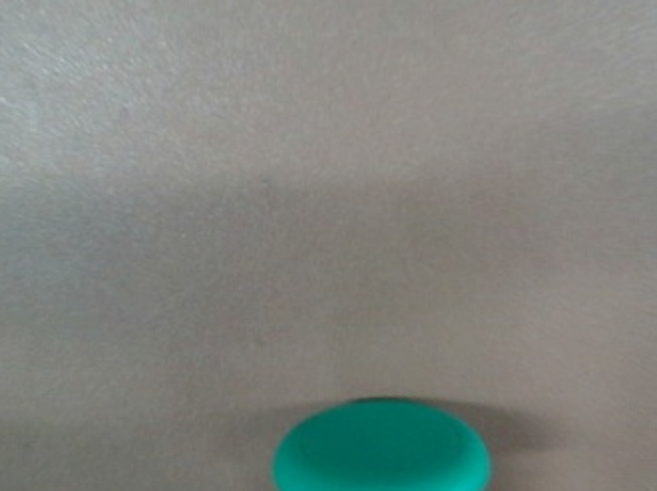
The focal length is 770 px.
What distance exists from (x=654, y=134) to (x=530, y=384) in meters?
0.052

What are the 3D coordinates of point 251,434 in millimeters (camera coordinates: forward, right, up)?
(158, -16, -39)

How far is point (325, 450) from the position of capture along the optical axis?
0.446 feet

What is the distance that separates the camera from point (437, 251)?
0.146 m

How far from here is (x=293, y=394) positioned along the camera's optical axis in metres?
0.156

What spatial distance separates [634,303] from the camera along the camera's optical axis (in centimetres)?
14.1

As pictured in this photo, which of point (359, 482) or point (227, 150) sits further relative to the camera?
point (227, 150)

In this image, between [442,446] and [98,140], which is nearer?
[442,446]

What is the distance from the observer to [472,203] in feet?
0.471

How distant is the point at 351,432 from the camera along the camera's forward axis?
14.1 cm

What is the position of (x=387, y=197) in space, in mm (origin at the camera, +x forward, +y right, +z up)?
(146, 11, 9)

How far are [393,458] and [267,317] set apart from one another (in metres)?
0.039

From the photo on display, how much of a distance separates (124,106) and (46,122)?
0.053 ft

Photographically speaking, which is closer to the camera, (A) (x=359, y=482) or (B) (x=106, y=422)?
(A) (x=359, y=482)

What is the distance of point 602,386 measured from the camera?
0.473ft

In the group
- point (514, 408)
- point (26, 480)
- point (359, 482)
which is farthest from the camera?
point (26, 480)

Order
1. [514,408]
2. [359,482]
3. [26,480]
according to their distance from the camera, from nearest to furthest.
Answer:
[359,482] → [514,408] → [26,480]

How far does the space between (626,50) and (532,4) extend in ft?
0.060

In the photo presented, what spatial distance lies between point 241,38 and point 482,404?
8.3cm

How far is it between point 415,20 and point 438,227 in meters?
0.038

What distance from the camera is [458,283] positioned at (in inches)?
5.76

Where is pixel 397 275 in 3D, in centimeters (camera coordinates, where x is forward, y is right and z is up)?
(14.8, 1.3, -0.6)

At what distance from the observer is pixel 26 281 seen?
162mm
